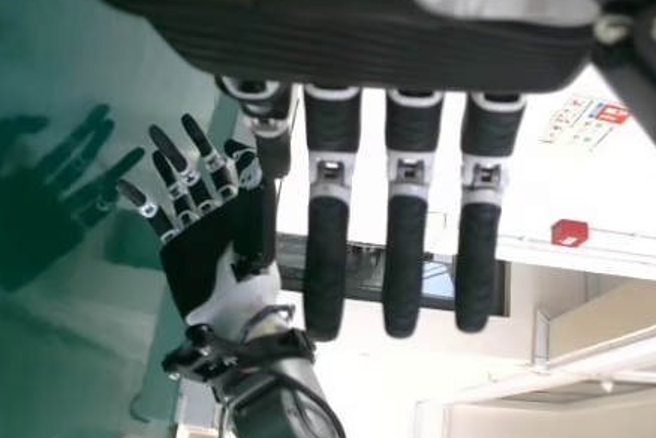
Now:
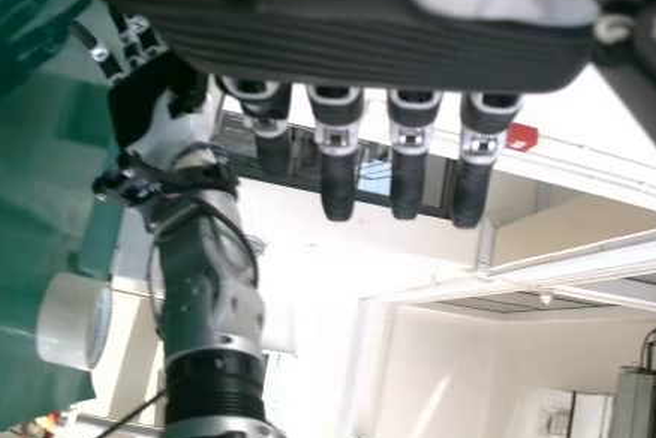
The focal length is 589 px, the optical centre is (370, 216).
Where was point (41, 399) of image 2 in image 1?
out of view
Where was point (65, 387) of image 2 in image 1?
out of view
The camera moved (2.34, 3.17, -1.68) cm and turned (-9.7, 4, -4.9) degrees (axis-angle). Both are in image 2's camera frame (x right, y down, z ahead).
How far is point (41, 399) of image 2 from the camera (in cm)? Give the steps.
In image 1: out of view, so can't triangulate
Depth by eye ≈ 44.1 cm
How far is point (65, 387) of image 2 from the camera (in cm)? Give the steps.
In image 1: out of view, so can't triangulate
Depth by eye ≈ 50.1 cm
